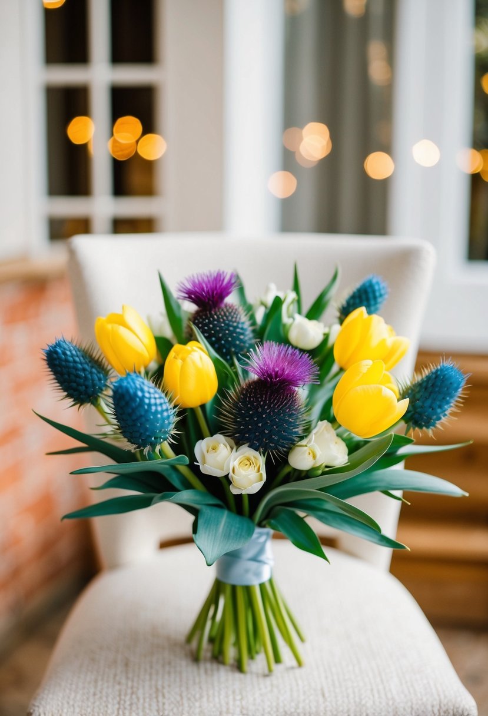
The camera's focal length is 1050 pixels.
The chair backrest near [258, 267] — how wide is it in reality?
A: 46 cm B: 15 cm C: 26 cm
A: 46 cm
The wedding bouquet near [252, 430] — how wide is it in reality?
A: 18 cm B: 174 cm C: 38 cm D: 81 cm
C: 38 cm
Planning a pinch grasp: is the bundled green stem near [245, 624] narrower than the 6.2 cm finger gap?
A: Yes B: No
B: No
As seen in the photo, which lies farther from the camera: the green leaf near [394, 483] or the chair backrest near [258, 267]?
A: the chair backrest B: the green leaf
A: the chair backrest
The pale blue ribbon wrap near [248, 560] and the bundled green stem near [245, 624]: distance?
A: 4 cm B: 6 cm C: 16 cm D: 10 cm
B: 6 cm
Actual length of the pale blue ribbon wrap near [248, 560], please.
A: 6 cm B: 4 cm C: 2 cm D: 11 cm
A: 6 cm
